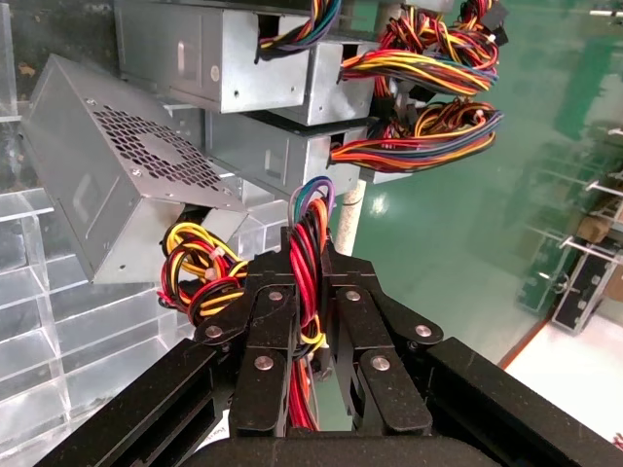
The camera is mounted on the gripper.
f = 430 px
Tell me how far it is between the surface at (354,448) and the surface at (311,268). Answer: 79 millimetres
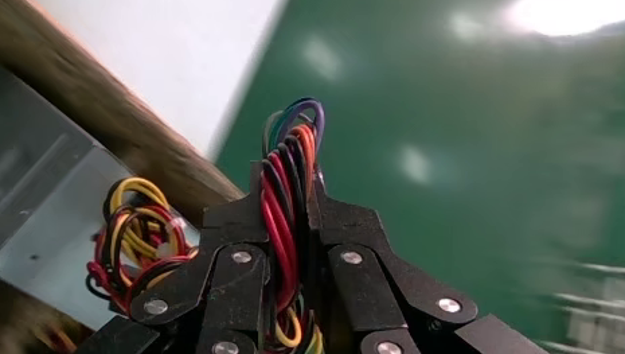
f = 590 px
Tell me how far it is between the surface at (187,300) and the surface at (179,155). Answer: 259 millimetres
